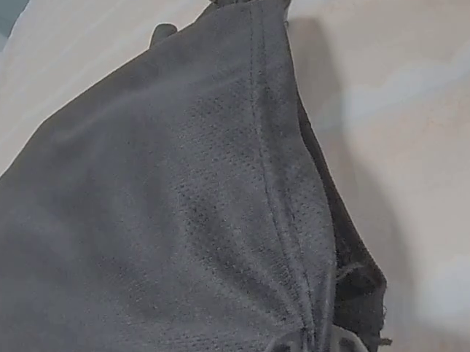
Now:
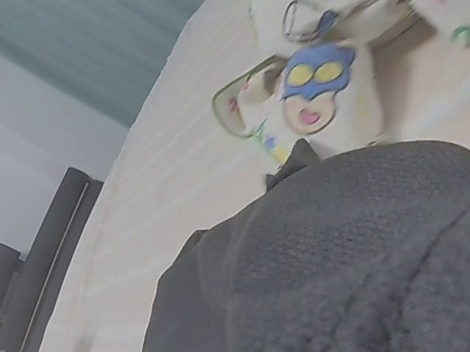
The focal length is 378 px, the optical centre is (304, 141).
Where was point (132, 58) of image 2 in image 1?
out of view
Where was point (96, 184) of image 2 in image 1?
out of view
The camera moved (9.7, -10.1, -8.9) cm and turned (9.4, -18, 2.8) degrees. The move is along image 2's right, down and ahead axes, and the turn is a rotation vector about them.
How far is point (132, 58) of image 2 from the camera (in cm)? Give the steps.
Match in image 1: out of view, so can't triangulate
Depth by eye ≈ 212.5 cm
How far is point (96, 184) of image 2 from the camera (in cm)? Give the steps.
Match in image 1: out of view, so can't triangulate
Depth by eye ≈ 231.0 cm
